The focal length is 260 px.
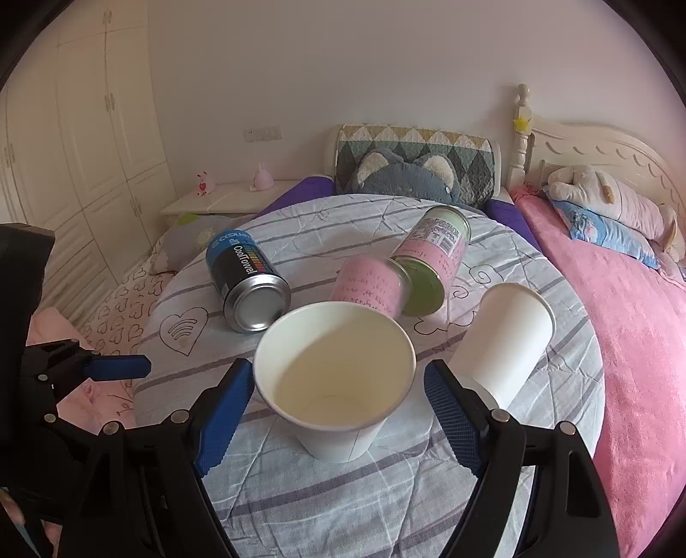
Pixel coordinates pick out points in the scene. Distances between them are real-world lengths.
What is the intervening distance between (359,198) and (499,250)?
274mm

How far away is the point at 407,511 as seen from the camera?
0.387 ft

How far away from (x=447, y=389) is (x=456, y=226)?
224mm

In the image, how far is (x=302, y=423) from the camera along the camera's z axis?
0.090 m

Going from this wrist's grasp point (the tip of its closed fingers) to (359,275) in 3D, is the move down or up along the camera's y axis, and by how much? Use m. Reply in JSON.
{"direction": "up", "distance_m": 0.052}

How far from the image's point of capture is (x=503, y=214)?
748 millimetres

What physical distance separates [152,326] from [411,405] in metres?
0.288

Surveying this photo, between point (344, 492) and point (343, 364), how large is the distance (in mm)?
86

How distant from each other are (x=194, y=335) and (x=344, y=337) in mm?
178

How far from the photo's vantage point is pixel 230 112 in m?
1.209

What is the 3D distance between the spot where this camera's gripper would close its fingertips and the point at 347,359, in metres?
0.026

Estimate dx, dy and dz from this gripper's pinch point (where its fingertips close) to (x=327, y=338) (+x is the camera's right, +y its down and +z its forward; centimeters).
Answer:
(-0.7, -1.2, 1.9)

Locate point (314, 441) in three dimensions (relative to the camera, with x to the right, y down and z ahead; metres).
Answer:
(-0.011, 0.068, 0.109)

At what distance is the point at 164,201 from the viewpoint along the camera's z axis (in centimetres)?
164.6

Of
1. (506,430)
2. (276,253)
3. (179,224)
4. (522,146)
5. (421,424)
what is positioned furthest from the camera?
(179,224)

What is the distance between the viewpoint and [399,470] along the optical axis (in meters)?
0.142

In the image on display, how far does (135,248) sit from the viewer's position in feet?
4.866

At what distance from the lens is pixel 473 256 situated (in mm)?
321

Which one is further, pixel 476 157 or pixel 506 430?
pixel 476 157

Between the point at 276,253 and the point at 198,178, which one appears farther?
the point at 198,178

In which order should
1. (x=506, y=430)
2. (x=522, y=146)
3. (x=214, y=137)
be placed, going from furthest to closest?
(x=214, y=137) > (x=522, y=146) > (x=506, y=430)

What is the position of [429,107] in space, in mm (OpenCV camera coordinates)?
(415, -844, 922)

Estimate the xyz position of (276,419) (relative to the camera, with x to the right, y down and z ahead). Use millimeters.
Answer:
(-45, 92, 177)

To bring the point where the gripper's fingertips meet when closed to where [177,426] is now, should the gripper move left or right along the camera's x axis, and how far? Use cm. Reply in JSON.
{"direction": "left", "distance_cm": 5.2}

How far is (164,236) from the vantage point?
118.4 cm

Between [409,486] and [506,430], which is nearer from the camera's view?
[506,430]

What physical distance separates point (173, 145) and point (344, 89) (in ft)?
4.379
